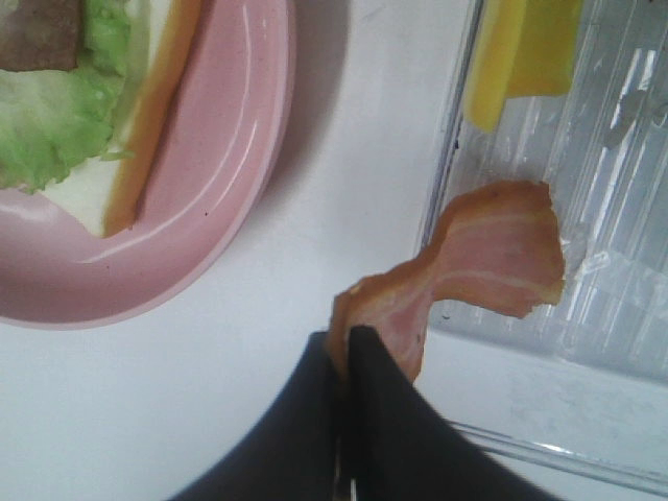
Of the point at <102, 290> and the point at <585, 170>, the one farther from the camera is the point at <102, 290>.
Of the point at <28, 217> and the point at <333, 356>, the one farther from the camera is the point at <28, 217>.
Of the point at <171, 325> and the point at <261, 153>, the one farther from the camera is the point at <171, 325>.
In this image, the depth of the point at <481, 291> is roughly 18.0 centimetres.
